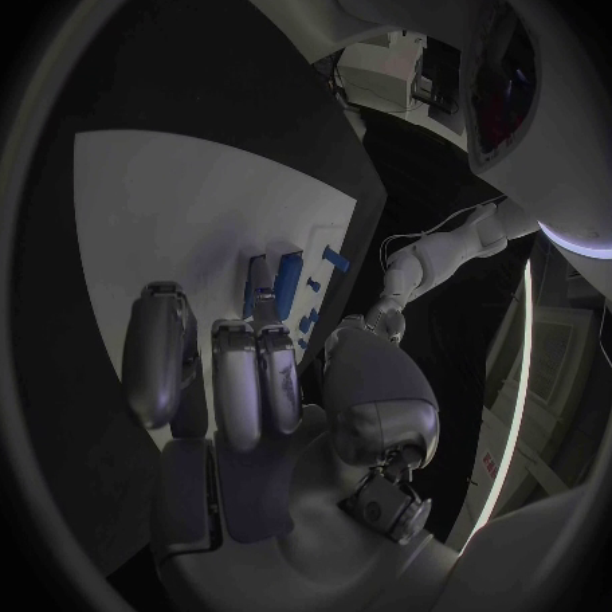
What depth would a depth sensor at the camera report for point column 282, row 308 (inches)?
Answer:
7.7 in.
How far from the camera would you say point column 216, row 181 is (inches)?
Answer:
3.9 in.
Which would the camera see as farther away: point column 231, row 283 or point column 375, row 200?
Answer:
Point column 375, row 200.
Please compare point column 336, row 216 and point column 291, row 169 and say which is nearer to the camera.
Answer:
Point column 291, row 169.
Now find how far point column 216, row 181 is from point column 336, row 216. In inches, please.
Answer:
8.7 in.
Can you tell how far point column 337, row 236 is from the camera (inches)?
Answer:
12.8 in.
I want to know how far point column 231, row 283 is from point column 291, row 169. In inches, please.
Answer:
4.0 in.
